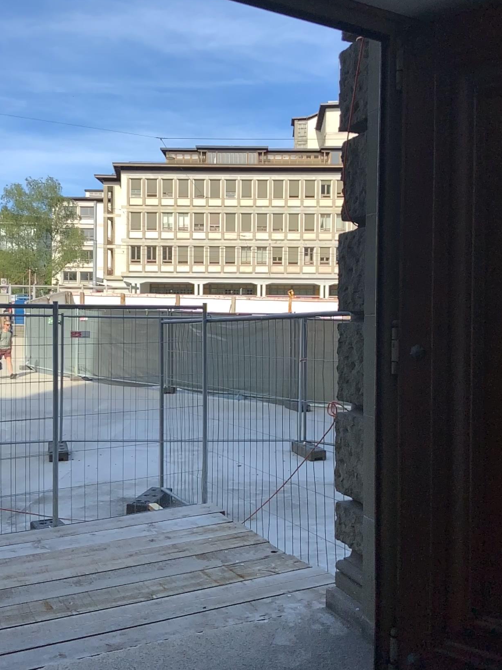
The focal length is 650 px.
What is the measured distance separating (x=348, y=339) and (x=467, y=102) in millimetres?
1433

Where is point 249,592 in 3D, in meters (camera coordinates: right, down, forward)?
(-0.01, 1.53, 3.92)

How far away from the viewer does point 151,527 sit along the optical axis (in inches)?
198

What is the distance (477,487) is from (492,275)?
0.83 m

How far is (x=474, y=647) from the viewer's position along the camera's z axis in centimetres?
256

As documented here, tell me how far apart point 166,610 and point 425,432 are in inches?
74.8

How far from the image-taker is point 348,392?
3.57 meters

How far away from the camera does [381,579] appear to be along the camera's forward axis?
290cm

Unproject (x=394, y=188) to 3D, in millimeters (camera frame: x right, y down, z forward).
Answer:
(606, -617, 2743)

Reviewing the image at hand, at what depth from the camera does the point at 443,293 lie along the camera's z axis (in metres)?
2.65

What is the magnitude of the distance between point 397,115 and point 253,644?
2579 mm

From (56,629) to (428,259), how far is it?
264 centimetres

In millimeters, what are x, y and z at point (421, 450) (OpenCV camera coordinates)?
(708, 477, 2705)

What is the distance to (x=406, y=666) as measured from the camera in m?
2.75

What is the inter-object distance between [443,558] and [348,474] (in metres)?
0.95

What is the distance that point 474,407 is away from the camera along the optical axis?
2.57 meters

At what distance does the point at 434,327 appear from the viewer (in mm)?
2669

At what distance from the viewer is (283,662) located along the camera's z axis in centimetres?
307
